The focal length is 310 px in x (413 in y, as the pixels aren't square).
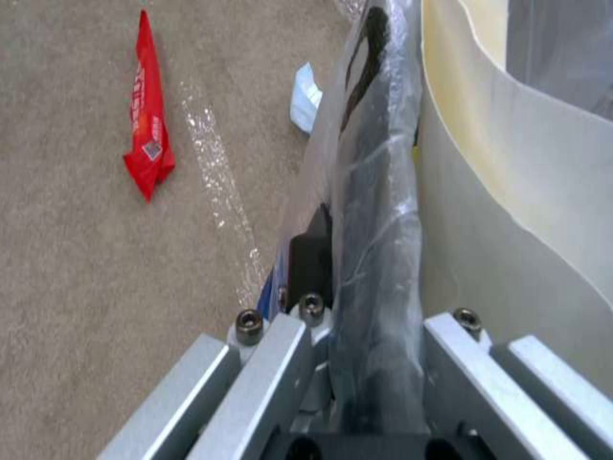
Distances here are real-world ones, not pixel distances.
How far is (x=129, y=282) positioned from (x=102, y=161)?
0.15m

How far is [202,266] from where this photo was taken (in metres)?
0.41

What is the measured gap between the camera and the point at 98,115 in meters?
0.46

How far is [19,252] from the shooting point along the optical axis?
389mm

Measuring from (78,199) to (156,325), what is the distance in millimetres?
177

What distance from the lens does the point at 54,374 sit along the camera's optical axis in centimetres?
35.4

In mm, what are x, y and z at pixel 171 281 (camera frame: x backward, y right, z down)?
(-403, -175, 50)

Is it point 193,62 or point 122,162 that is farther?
point 193,62

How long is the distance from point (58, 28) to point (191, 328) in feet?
1.46

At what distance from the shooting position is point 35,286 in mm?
380

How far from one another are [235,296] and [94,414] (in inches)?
7.19

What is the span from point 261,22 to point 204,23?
0.10 meters

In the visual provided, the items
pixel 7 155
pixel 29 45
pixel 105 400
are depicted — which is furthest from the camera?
pixel 29 45

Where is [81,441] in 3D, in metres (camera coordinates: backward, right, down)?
(-0.338, -0.247, 0.175)

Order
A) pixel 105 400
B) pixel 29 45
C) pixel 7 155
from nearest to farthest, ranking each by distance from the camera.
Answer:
pixel 105 400 → pixel 7 155 → pixel 29 45

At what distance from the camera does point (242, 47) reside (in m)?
0.54

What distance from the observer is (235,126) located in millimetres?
487

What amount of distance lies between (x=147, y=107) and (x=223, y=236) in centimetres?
17.3

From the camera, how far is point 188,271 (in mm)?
409

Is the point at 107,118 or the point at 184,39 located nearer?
the point at 107,118

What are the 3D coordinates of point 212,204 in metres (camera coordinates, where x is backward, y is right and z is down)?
(-0.443, -0.133, -0.027)

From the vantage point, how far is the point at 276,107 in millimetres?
508

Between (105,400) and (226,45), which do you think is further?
(226,45)
